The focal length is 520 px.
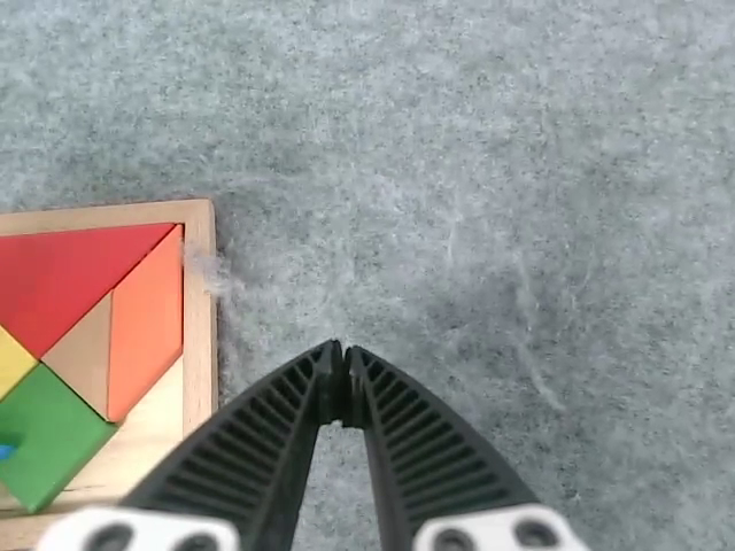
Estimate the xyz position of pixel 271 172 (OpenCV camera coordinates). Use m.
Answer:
(-0.039, -0.042, 0.225)

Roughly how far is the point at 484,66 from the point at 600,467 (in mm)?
175

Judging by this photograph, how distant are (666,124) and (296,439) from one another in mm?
218

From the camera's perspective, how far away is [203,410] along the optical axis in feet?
0.625

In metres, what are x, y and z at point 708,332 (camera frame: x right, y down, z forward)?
(0.133, 0.024, 0.202)

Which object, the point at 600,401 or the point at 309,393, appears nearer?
the point at 309,393

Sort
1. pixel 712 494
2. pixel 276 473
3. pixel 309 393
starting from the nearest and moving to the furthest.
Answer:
pixel 276 473
pixel 309 393
pixel 712 494

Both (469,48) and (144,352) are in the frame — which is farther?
(469,48)

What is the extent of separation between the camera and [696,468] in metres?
0.187

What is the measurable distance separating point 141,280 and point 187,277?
0.018 m

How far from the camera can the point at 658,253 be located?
0.695ft

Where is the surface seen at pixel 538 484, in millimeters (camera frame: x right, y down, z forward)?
(62, 76, 186)

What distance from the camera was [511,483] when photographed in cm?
8.5

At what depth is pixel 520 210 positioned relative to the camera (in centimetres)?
21.8

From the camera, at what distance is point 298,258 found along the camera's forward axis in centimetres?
21.3

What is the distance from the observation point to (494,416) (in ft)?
0.632

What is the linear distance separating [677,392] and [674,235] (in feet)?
0.207

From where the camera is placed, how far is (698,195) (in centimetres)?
21.9

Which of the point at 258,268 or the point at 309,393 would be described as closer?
the point at 309,393

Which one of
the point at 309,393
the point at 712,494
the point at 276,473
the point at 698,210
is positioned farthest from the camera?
the point at 698,210

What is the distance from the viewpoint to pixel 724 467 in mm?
187

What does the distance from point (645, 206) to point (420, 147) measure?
0.097 m

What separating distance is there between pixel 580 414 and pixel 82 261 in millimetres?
201
